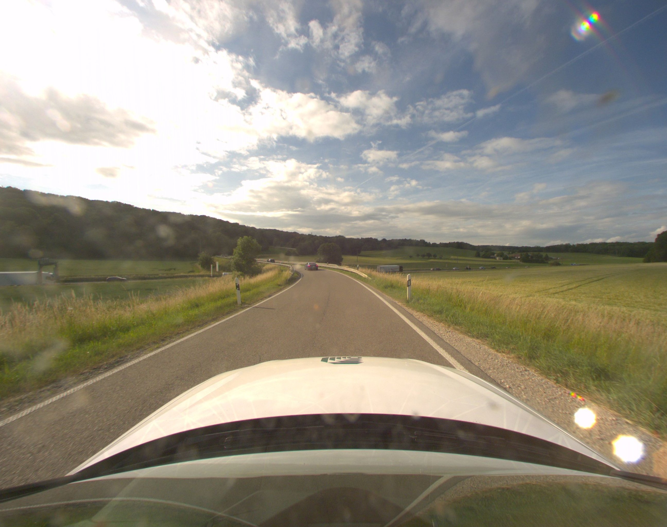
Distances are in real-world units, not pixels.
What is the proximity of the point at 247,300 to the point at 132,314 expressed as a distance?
4195 millimetres

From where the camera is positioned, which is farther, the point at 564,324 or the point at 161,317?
the point at 161,317

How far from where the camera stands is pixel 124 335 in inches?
222

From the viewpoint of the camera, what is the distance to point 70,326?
210 inches

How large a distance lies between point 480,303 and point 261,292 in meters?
10.1

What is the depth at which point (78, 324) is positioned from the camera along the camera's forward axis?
5379mm

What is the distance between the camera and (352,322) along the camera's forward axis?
6.28 m

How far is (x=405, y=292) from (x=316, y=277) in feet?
56.9

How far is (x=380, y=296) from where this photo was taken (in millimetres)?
10783

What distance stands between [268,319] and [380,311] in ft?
10.8

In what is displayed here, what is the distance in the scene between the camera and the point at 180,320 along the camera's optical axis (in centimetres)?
664

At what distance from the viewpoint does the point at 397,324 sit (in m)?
5.98

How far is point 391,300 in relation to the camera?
9694 mm

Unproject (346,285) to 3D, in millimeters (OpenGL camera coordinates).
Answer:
(570, -1535, -16643)

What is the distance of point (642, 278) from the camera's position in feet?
145

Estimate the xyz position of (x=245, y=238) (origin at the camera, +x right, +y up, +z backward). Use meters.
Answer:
(-16.70, 4.16, -44.88)

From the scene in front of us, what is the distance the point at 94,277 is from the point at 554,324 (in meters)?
104

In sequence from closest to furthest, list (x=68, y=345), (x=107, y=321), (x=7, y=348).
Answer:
(x=7, y=348) → (x=68, y=345) → (x=107, y=321)

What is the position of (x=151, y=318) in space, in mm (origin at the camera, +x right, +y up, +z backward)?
(-5267, -1576, -7035)

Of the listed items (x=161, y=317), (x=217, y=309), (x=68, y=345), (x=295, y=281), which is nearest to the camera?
(x=68, y=345)

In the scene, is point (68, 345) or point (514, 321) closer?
point (68, 345)

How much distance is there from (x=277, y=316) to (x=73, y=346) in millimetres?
4099

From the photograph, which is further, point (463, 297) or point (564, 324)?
point (463, 297)
